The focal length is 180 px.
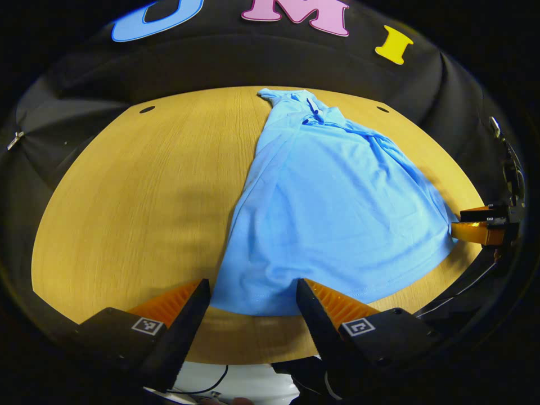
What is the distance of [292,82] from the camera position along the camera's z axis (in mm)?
510

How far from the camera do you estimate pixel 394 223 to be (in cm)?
17.5

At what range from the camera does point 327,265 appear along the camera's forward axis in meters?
0.14

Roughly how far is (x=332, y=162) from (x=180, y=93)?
585 millimetres

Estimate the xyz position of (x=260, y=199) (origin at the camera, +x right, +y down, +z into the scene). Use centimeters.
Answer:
(-1.0, -0.3, 17.9)

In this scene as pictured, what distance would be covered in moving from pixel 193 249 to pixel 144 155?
21.6 centimetres

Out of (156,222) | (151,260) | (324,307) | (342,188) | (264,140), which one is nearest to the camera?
(324,307)

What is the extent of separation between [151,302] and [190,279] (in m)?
0.05

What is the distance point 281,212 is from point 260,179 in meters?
0.05

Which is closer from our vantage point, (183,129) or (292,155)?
(292,155)

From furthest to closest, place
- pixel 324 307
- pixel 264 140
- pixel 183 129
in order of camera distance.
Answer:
pixel 183 129
pixel 264 140
pixel 324 307

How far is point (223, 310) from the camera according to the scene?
0.388 feet

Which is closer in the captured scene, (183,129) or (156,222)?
(156,222)

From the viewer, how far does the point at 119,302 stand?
10.2 cm

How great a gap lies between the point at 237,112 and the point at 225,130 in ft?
0.31

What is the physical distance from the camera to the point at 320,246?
156 mm

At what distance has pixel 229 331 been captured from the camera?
10.7 centimetres

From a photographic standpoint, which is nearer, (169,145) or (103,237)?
(103,237)

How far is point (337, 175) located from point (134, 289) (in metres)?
0.27

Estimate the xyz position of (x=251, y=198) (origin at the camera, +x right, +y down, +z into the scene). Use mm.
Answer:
(-18, -4, 181)

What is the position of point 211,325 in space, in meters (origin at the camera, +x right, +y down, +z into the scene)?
(-0.045, 0.113, 0.108)

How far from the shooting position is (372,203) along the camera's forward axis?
7.46 inches

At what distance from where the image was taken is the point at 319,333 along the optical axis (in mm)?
80
